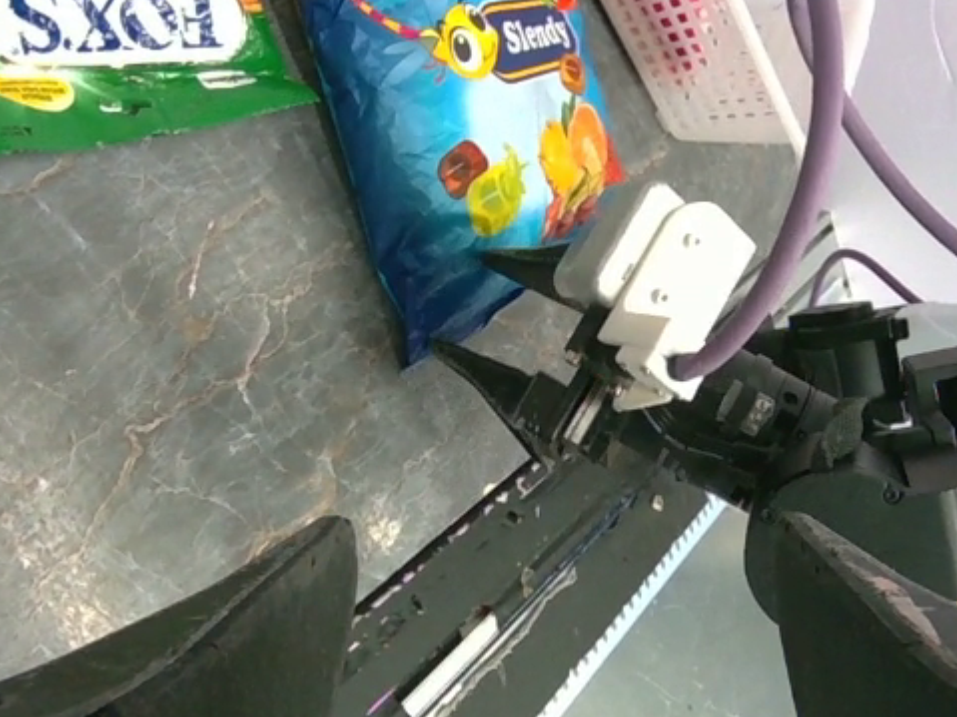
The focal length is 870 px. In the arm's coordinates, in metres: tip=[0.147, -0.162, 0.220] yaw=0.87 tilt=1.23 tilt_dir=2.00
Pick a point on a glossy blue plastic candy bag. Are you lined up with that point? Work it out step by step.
Glossy blue plastic candy bag: at (442, 18)
Going straight down, the gripper lands at: (63, 533)
Gap right in the image ≈ 0.121 m
Gap up in the image ≈ 0.225 m
Image right, in the arm's axes = (cos(yaw), sin(yaw)) = (cos(0.87), sin(0.87)) = (0.645, 0.764)
Image up, in the arm's axes = (-sin(yaw), cos(yaw)) = (-0.764, 0.645)
Move = gap right × image right + gap up × image up = 0.121 × (0.645, 0.764) + 0.225 × (-0.764, 0.645) = (-0.094, 0.238) m
Target = tip + move = (0.147, -0.162) + (-0.094, 0.238) = (0.053, 0.076) m
Distance to move = √((-0.094)² + 0.238²) = 0.256 m
Lined up (within 0.02 m)? 0.256 ≥ 0.02, so no
